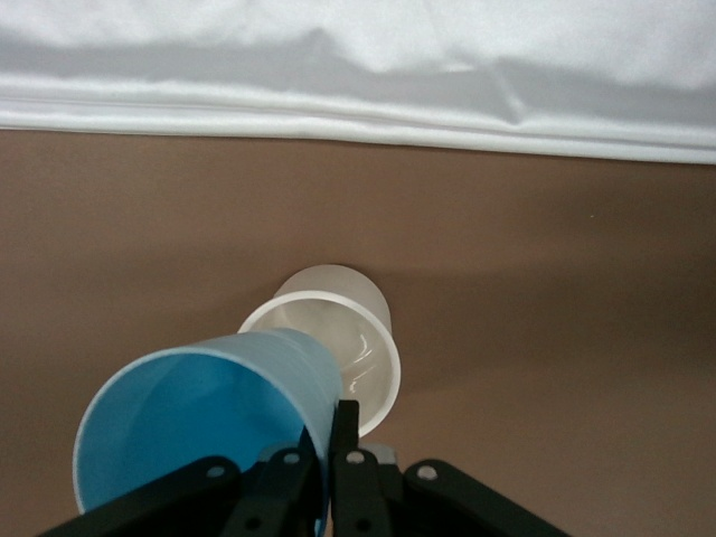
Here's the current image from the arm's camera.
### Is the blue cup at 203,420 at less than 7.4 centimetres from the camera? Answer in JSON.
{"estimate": false}

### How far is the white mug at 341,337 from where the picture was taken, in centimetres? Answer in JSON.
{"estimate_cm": 31.5}

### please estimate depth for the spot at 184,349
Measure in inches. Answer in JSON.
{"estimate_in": 5.1}

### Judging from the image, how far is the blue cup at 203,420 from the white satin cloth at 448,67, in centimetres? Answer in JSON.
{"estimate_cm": 24.2}

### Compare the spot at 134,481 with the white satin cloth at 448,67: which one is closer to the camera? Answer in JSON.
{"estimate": "spot at 134,481"}

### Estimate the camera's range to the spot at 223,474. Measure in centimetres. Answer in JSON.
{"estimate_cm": 10.9}

